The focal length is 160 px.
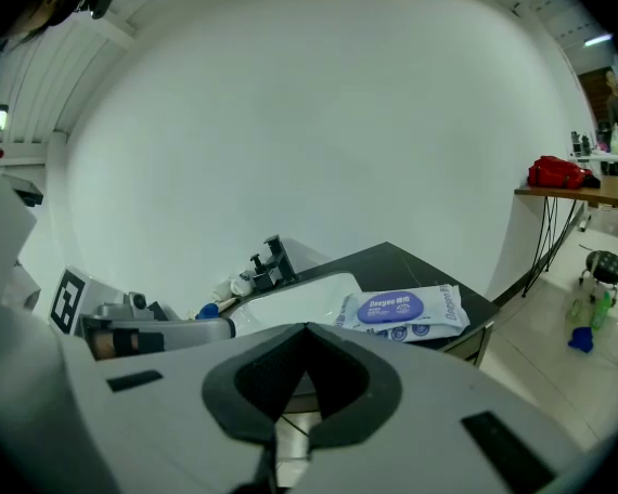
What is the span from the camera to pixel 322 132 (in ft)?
1.743

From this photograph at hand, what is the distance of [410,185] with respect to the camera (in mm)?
561

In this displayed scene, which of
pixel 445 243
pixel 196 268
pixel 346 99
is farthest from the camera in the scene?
pixel 196 268

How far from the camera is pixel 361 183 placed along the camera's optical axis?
1.869 feet

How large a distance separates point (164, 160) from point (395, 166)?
0.995 meters

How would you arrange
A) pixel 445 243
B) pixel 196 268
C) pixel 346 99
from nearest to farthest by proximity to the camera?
pixel 346 99 → pixel 445 243 → pixel 196 268

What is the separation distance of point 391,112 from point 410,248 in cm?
55.8

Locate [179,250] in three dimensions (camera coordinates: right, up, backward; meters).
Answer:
(-0.616, -0.019, -0.659)

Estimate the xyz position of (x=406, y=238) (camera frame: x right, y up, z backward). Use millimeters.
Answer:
(393, 33, -609)

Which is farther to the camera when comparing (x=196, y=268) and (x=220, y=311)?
(x=196, y=268)

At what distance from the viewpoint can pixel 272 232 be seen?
2.045 ft

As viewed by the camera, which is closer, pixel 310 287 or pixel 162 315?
pixel 310 287

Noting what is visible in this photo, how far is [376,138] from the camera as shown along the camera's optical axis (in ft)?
1.727

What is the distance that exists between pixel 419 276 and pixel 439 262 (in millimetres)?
447

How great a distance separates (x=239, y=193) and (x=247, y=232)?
158mm

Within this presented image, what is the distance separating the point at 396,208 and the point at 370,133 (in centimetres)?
30.3

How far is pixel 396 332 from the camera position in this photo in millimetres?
209

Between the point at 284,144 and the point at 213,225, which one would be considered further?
the point at 213,225

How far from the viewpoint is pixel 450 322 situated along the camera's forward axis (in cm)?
17.1

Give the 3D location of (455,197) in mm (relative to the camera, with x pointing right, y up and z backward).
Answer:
(638, 213, -557)

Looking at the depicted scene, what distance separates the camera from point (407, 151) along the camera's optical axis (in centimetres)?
53.0

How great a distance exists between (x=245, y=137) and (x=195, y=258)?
1.858 ft

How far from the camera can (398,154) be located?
0.536 meters
